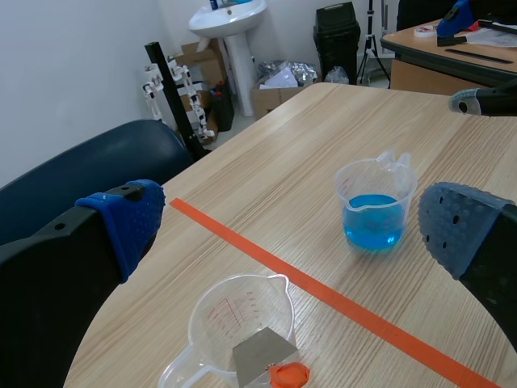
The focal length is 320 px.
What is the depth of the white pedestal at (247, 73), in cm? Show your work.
Physical size: about 17.1 cm
Opposite edges: (234, 77), (255, 72)
Size in the image = sqrt((255 - 234)^2 + (77 - 72)^2) = 22 px
Distance from the camera = focal length * physical size / size in the image = 320 * 17.1 / 22 = 248.7 cm
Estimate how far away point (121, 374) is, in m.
0.342
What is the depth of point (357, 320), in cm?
33.4
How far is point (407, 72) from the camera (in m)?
1.022
